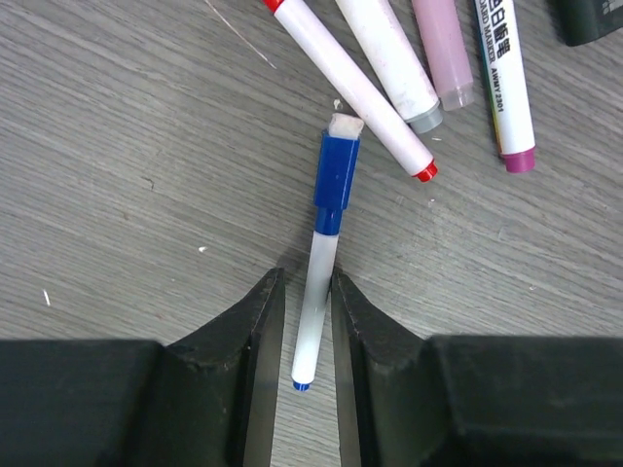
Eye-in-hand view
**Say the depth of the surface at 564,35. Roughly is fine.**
12 cm.

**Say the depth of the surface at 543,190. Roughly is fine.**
14 cm.

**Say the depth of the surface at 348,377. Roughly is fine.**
8 cm.

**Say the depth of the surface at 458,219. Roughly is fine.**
14 cm.

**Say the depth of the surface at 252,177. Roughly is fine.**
14 cm.

